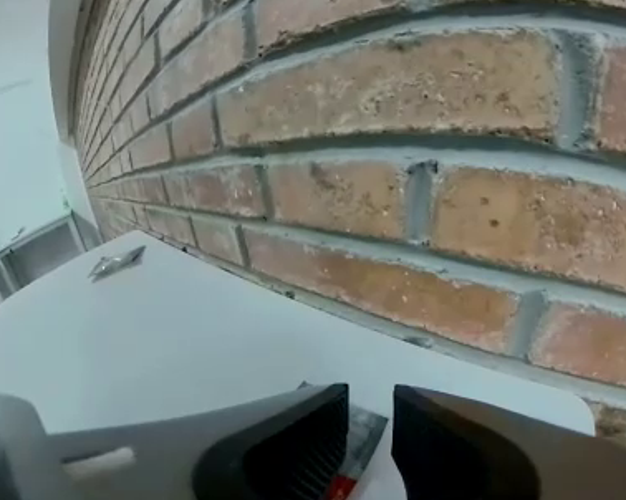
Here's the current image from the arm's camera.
**Question:** How far into the scene is the surface at (310, 211), counting from the camera?
[1] 24.4 centimeters
[2] 16.8 centimeters
**Answer:** [2]

**Question:** How far into the scene is the surface at (477, 113), counting from the camera?
[1] 4.3 centimeters
[2] 16.5 centimeters
[3] 32.4 centimeters
[4] 8.4 centimeters
**Answer:** [4]

**Question:** How far into the scene is the surface at (476, 48), counting from the camera?
[1] 7.4 centimeters
[2] 11.5 centimeters
**Answer:** [1]

**Question:** How far into the scene is the surface at (151, 187), counting from the camera?
[1] 39.1 centimeters
[2] 20.7 centimeters
**Answer:** [1]

**Question:** How far into the scene is the surface at (509, 358), counting from the camera?
[1] 10.5 centimeters
[2] 6.0 centimeters
[3] 2.0 centimeters
[4] 3.5 centimeters
**Answer:** [1]

**Question:** How far into the scene is the surface at (474, 194), counting from the camera?
[1] 9.6 centimeters
[2] 3.3 centimeters
[3] 16.5 centimeters
[4] 5.6 centimeters
**Answer:** [1]

